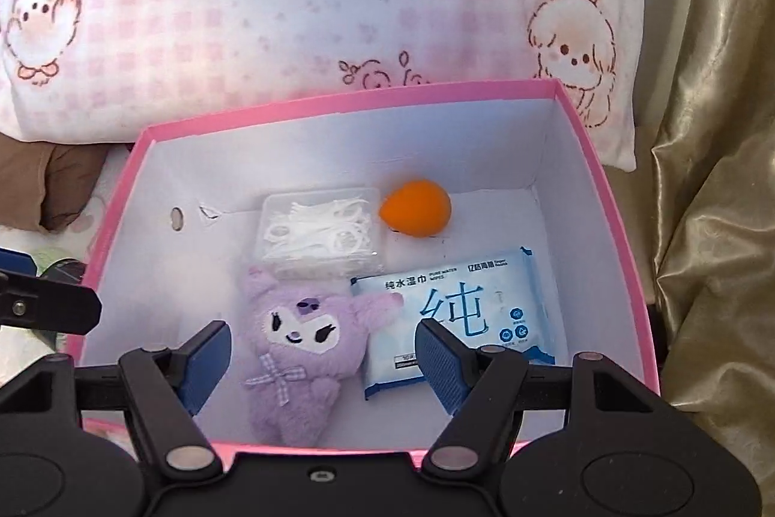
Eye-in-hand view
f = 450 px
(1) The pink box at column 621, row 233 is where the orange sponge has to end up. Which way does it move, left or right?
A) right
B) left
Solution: A
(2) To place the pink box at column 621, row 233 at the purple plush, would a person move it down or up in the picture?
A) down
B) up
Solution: A
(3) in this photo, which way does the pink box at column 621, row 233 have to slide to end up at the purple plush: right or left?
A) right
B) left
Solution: B
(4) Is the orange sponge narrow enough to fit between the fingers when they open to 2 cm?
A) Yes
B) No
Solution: B
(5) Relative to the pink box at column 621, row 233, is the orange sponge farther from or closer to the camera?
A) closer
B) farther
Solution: B
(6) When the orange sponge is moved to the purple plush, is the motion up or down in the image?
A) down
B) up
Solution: A
